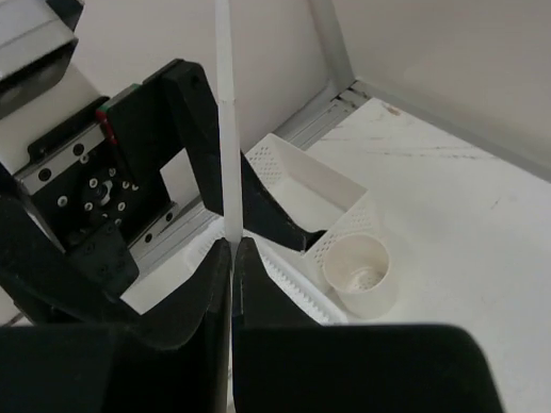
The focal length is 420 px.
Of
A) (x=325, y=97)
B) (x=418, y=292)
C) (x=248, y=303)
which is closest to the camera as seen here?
(x=248, y=303)

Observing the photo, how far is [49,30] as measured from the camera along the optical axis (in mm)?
149

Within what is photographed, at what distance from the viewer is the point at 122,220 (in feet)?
0.77

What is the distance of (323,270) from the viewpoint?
1.584 feet

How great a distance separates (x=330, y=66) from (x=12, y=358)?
89.6 centimetres

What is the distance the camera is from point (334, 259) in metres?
0.50

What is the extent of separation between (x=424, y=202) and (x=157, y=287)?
42.1cm

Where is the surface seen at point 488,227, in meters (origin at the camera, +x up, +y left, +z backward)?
(-0.026, -0.265, -0.538)

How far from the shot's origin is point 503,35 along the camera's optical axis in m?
0.48

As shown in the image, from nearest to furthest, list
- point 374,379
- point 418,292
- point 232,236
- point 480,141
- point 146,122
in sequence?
point 374,379
point 232,236
point 146,122
point 418,292
point 480,141

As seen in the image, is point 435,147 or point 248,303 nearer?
point 248,303

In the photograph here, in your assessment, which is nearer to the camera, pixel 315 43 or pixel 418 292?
pixel 418 292

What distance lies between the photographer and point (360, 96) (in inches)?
30.91

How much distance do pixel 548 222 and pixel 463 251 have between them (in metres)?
0.10

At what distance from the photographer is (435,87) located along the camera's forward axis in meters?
0.65

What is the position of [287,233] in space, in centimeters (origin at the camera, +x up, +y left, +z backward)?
(-1.6, -0.7, -24.5)

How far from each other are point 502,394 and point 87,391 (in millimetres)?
496

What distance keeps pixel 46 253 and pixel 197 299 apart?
0.357ft

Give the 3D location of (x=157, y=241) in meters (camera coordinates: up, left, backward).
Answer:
(-0.061, 0.209, -0.735)

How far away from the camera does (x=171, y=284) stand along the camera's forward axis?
0.66 meters

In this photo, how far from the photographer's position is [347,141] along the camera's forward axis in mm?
711

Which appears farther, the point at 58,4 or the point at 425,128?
the point at 425,128

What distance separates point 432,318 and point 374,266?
87mm
